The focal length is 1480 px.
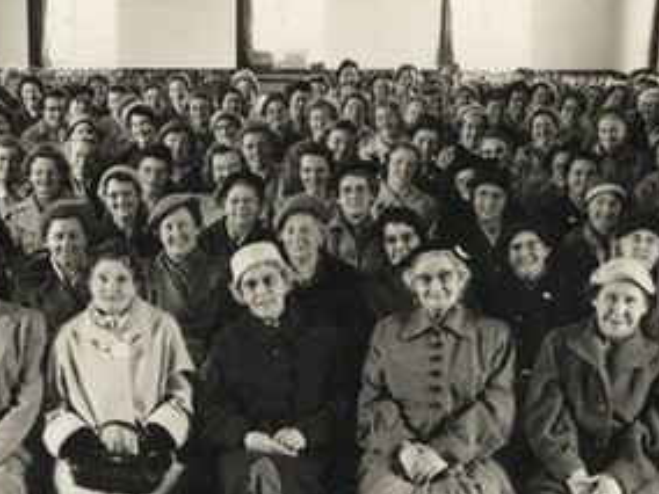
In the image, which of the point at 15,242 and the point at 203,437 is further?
the point at 15,242

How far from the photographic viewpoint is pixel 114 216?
6492mm

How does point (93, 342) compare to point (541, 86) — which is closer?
point (93, 342)

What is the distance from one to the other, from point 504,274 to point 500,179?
1.20 meters

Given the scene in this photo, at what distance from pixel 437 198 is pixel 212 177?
4.13 feet

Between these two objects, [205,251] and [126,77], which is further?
[126,77]

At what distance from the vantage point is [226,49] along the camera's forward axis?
59.2 ft

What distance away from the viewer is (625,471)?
4.41 metres

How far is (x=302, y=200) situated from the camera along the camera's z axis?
5670 millimetres

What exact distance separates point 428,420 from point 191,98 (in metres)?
7.43

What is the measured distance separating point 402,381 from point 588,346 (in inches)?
23.0

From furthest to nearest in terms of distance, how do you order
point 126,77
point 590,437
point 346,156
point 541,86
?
point 126,77
point 541,86
point 346,156
point 590,437

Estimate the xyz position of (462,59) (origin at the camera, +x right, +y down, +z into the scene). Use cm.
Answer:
(161, -226, 1820)

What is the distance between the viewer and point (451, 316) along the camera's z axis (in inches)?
184

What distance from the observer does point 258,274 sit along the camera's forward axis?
15.9ft

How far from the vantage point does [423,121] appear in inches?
373

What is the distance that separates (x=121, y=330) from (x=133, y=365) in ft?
0.39

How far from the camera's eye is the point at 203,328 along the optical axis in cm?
561

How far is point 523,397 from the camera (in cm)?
502

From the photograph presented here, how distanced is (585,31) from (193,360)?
1362cm

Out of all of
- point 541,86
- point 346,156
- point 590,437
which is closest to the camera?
point 590,437

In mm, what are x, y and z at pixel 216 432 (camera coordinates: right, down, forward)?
(-362, 597, 4735)

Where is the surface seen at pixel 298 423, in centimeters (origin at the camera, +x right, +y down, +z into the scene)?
(-10, 57, 473)
